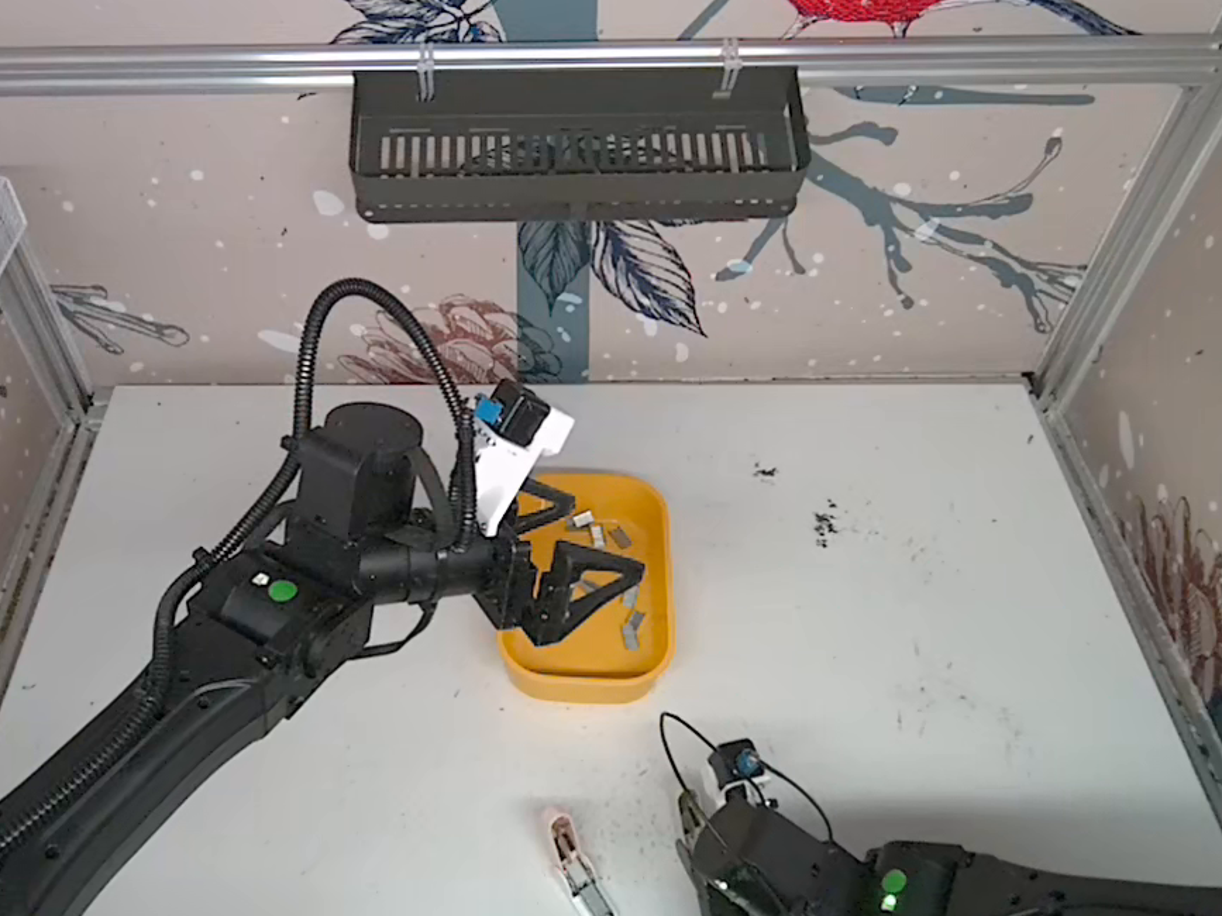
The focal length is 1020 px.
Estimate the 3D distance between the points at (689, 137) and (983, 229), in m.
0.380
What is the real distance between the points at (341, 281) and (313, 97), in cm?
50.2
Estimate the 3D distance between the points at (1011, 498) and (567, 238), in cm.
56.8
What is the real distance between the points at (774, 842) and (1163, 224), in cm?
82.4
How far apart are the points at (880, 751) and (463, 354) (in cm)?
64.4
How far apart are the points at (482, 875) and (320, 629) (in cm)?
41.9
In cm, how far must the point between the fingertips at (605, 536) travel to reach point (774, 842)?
22.5
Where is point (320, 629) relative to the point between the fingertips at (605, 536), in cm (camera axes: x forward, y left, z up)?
-16.4, 16.8, -4.0
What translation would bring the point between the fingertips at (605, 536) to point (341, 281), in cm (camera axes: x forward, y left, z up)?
-13.7, 16.2, 15.2
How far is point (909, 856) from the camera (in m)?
0.617
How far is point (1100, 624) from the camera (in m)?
1.029
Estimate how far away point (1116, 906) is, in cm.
52.8
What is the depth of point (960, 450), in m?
1.172
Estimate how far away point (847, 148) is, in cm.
104.1
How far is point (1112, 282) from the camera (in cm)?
113.4
